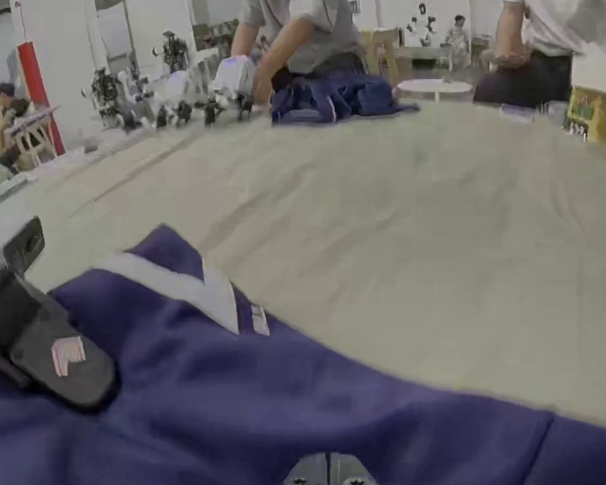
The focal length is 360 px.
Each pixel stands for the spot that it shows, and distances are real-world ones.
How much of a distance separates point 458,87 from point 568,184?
3.575ft

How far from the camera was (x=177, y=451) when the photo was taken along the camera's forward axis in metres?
0.17

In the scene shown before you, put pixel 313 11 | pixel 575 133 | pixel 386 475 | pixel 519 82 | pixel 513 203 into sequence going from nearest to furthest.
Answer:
pixel 386 475, pixel 513 203, pixel 575 133, pixel 519 82, pixel 313 11

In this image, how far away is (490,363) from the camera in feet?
0.62

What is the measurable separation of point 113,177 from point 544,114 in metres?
1.01

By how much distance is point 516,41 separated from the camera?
97.5 centimetres

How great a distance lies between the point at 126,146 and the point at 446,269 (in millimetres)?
1037

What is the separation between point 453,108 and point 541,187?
511mm

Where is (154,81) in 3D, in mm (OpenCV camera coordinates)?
(-1786, -1976, 3948)

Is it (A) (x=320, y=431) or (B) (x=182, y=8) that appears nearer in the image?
(A) (x=320, y=431)

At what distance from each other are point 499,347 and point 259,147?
54.8 centimetres

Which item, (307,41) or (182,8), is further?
(182,8)

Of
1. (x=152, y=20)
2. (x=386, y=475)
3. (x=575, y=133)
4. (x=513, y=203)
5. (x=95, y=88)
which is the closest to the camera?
(x=386, y=475)

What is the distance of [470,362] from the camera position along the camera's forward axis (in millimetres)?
193

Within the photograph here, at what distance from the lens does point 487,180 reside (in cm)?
40.4

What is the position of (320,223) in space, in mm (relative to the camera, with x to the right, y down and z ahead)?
(18, -19, 364)

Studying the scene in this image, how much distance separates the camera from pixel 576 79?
553 mm

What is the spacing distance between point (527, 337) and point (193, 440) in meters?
0.21

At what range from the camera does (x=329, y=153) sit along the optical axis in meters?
0.55

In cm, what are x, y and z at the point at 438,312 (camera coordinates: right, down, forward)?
(9.2, 4.6, 23.3)

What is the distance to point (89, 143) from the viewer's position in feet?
12.17

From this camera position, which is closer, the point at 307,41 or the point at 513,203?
the point at 513,203

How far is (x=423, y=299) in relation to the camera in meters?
0.25
